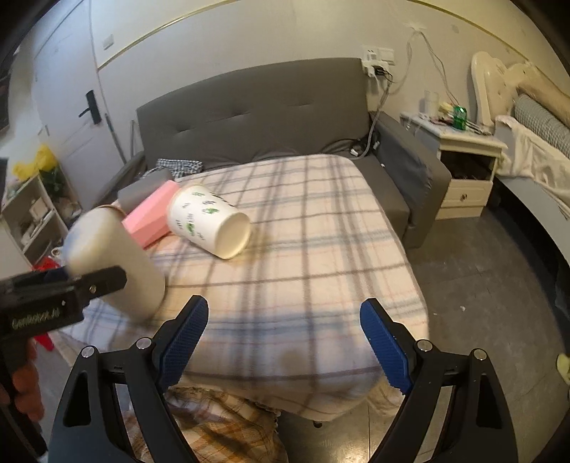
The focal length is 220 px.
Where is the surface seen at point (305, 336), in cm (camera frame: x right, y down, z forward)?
(1.6, 7.6, 15.9)

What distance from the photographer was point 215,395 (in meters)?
0.251

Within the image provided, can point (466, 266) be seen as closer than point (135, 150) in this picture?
Yes

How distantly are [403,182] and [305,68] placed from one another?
62.5cm

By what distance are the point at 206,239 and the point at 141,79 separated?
1264 millimetres

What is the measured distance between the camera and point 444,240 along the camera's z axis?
82.6cm

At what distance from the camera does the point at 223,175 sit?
0.410 m

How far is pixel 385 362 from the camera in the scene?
74 millimetres

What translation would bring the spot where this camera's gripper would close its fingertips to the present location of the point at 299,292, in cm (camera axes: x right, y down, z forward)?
(1.2, 1.1, 6.1)

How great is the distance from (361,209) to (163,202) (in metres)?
0.260

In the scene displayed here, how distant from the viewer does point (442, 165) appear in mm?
486

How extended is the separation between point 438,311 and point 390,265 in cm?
63.9

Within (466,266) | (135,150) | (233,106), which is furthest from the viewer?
(135,150)

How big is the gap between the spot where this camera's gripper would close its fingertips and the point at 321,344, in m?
0.056

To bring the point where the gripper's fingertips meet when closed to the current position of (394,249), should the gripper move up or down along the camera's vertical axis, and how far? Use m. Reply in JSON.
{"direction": "up", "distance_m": 0.026}

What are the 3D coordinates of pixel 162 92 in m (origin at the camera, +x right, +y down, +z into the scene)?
(-0.655, -0.785, 0.841)

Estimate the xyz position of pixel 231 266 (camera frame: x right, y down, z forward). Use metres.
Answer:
(-0.057, 0.029, 0.226)

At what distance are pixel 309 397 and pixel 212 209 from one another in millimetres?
211

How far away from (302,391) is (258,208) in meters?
0.233

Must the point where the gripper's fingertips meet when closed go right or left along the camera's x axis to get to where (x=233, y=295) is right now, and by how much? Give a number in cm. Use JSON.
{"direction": "left", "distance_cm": 5.0}

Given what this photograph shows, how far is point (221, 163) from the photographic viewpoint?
984 millimetres

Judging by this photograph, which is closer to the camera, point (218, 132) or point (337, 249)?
point (337, 249)

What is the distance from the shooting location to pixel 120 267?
137mm

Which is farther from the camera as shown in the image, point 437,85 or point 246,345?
point 437,85

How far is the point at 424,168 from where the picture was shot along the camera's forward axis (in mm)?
498

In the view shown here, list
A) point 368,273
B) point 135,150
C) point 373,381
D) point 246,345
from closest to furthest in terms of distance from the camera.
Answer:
point 373,381 → point 246,345 → point 368,273 → point 135,150

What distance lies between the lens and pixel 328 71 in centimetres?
72.4
